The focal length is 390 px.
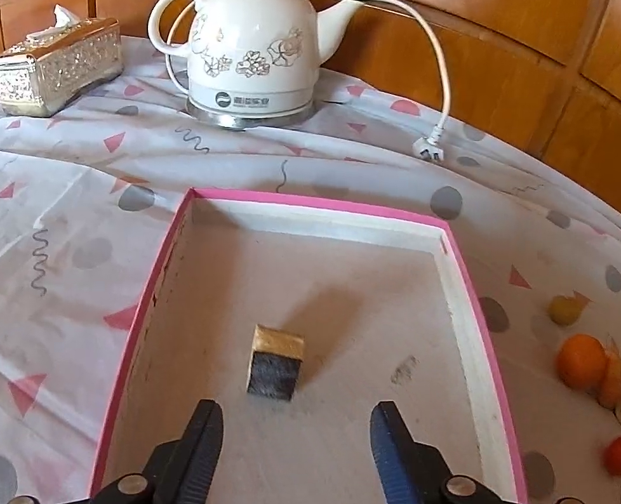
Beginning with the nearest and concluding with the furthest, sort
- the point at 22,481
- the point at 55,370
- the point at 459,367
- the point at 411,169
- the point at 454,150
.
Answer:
the point at 22,481 < the point at 55,370 < the point at 459,367 < the point at 411,169 < the point at 454,150

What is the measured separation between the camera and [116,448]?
13.7 cm

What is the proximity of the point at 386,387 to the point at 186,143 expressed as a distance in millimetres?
284

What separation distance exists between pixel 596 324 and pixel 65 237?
454 mm

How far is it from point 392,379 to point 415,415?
24 millimetres

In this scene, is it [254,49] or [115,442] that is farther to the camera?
[254,49]

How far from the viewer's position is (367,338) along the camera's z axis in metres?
0.22

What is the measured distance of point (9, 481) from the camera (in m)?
0.12

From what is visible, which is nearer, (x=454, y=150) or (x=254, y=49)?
(x=254, y=49)

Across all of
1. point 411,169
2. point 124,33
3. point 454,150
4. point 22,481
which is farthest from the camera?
point 124,33

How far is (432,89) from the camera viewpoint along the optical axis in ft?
1.50

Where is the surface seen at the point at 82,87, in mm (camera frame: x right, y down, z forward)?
(-307, -240, 439)

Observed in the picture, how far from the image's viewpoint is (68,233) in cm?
25.3

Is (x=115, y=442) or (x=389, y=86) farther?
(x=389, y=86)

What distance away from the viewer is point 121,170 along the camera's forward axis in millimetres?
311

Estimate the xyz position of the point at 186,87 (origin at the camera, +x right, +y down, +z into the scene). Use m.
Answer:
(-0.154, -0.215, 0.453)

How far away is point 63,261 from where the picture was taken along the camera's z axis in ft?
0.77

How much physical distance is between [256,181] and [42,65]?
338 millimetres

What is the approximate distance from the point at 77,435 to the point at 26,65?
1.462 ft

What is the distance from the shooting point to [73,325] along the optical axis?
198 millimetres

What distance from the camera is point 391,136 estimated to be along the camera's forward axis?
437 mm

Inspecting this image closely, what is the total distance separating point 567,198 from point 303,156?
13.08 inches

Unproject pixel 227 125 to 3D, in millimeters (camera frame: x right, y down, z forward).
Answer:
(-88, -140, 403)
